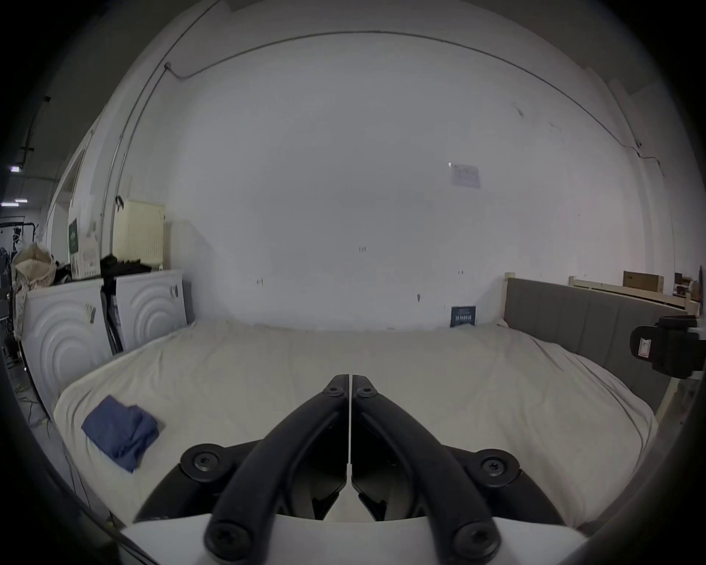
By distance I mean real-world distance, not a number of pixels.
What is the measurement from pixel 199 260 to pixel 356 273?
114.4 centimetres

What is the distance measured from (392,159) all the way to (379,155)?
0.081 m

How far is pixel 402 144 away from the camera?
3.672 feet

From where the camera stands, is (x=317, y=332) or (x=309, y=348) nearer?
(x=309, y=348)

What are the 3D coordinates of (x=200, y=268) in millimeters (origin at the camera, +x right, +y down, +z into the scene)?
(-1114, -108, 1260)

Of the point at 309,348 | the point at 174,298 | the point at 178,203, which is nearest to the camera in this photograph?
the point at 309,348

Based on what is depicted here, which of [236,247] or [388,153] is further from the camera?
[236,247]

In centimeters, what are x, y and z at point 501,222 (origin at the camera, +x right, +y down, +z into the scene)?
(98.9, -40.7, 113.7)

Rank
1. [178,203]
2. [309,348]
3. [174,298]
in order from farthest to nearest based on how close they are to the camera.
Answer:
[178,203], [174,298], [309,348]

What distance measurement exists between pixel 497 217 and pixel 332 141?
1182 mm

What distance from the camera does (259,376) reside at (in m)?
0.605

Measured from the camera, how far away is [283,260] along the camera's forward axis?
1.227 metres

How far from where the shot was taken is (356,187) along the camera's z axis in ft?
3.821

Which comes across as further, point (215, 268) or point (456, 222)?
point (215, 268)

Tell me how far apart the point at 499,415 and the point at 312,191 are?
1.353 m

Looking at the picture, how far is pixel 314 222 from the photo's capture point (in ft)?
3.926

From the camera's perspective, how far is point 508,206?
44.13 inches

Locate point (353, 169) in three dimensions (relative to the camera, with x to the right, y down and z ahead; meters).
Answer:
(0.001, -0.692, 1.154)

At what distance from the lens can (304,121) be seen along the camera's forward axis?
1122 millimetres

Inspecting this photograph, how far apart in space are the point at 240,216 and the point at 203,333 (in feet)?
2.522

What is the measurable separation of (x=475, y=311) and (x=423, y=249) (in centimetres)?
53.8

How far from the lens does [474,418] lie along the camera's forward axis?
1.310 feet

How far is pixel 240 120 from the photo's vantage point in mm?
1125
